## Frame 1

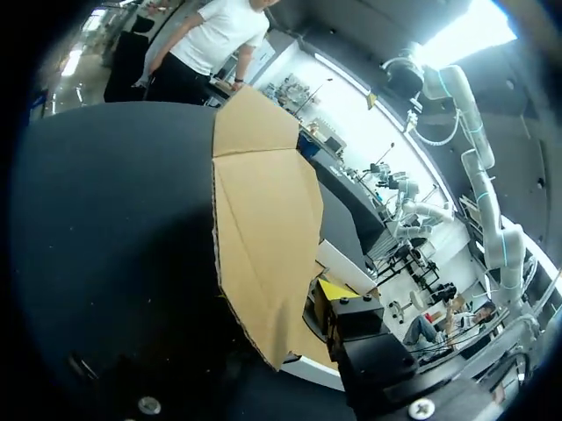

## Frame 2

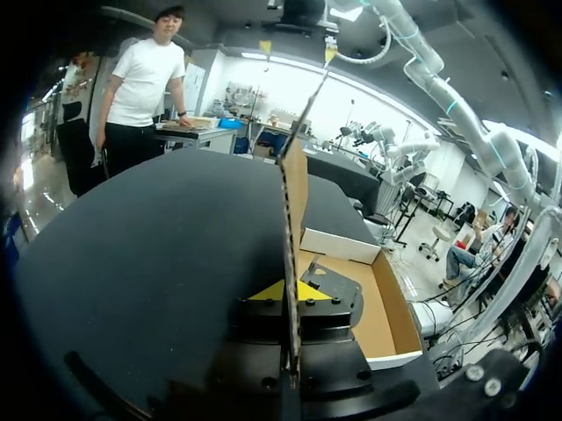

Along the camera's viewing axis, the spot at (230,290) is 0.20 meters out.
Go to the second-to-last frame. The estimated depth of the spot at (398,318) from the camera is 2.07 meters.
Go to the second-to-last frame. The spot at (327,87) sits 3.65 meters from the camera.
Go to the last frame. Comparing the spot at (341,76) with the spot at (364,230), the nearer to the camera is the spot at (364,230).
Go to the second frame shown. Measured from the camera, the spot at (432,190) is 4.18 meters away.
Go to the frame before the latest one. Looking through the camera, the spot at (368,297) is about 0.08 meters away.
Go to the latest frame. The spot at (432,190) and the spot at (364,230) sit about 5.52 meters from each other.
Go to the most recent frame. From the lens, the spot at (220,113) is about 3.76 meters away.
